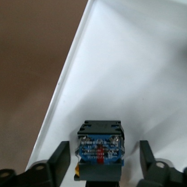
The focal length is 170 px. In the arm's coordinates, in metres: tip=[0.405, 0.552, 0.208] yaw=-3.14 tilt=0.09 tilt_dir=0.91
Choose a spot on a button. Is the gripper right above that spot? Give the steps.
Button: pixel (100, 149)
Going straight down, the gripper lands at: (104, 147)
Gap right in the image: about 0.001 m
Gap up in the image: about 0.019 m
Image right, in the arm's axes = (cos(yaw), sin(yaw)) = (cos(-3.14), sin(-3.14)) = (-1.000, -0.002)
Image up, in the arm's axes = (-sin(yaw), cos(yaw)) = (0.002, -1.000)
Move = gap right * image right + gap up * image up = 0.001 * (-1.000, -0.002) + 0.019 * (0.002, -1.000) = (-0.001, -0.019) m
New position = tip + move = (0.405, 0.552) + (-0.001, -0.019) = (0.404, 0.533) m
Length of the move = sqrt((-0.001)^2 + (-0.019)^2) = 0.019 m
Lined up (within 0.02 m)? 0.019 < 0.02, so yes
